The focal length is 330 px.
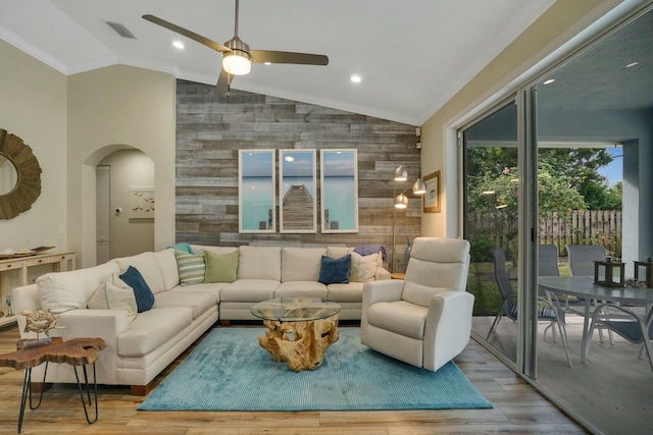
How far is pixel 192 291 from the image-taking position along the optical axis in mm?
3732

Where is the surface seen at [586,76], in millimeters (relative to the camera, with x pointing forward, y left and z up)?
(2082, -1658, 899)

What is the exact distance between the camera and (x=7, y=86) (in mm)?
3990

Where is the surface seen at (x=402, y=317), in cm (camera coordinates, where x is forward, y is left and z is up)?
(276, -64, -85)

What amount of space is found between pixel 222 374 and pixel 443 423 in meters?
1.69

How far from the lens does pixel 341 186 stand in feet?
16.3

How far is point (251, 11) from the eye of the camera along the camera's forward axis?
300cm

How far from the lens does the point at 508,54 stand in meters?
2.71

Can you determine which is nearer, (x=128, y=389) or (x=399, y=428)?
(x=399, y=428)

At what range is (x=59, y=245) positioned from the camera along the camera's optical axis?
4.77 m

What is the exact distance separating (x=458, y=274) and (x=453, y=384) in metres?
0.93

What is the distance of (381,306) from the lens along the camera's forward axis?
9.91ft

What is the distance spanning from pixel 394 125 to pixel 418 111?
0.48 metres

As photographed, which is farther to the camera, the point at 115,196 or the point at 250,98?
the point at 115,196

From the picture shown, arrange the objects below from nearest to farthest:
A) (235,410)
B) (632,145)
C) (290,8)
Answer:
(632,145) → (235,410) → (290,8)

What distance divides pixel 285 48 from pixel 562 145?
2.84m

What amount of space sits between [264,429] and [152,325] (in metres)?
1.18

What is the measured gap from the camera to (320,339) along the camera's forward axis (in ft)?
9.13

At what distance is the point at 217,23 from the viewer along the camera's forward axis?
134 inches

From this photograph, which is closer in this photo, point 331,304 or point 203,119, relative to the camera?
point 331,304

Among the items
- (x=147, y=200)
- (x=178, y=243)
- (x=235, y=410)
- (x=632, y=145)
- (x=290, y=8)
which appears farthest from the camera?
(x=147, y=200)

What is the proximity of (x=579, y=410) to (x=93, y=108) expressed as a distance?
21.2ft

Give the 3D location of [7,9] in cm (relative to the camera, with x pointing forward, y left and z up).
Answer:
(359, 351, 229)
